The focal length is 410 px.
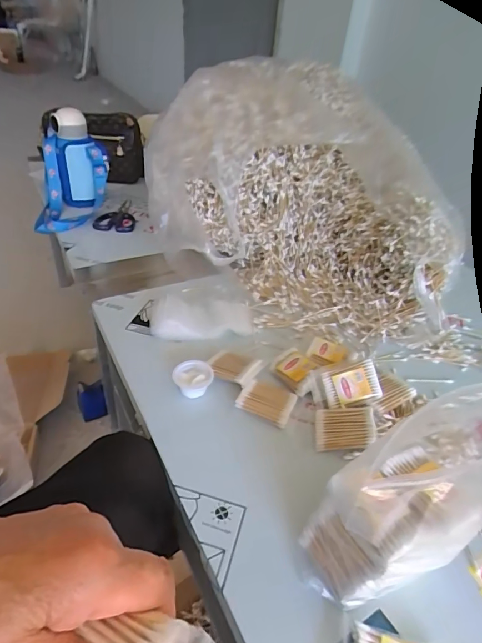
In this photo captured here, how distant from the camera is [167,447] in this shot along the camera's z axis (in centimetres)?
53.7

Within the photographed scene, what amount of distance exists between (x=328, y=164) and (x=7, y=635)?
81.6 centimetres

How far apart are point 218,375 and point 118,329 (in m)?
0.20

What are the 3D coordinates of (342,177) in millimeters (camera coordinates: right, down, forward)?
(209, -296, 846)

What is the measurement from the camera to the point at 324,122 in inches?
30.01

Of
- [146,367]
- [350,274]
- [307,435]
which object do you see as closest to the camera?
[307,435]

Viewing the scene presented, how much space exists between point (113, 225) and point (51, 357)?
1.585 ft

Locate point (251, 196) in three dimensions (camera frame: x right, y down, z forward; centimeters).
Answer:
(1.9, -23.6, 77.9)

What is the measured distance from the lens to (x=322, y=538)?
1.251ft

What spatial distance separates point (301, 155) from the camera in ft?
2.59

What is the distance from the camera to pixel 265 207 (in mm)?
796

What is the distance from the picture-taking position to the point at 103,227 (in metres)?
0.92

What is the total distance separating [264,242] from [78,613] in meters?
0.69

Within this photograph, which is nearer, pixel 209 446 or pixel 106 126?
pixel 209 446

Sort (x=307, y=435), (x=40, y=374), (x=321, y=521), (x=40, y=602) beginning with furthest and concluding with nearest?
(x=40, y=374), (x=307, y=435), (x=321, y=521), (x=40, y=602)

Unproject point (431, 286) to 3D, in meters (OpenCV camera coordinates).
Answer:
(0.310, -0.057, 0.667)

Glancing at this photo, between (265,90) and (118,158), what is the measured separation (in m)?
0.51

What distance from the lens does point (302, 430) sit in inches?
20.95

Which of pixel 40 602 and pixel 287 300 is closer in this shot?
pixel 40 602

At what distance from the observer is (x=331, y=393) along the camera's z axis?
55.1 cm

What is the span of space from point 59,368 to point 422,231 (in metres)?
0.97

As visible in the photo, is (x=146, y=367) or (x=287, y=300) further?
(x=287, y=300)

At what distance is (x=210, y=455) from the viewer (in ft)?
1.72
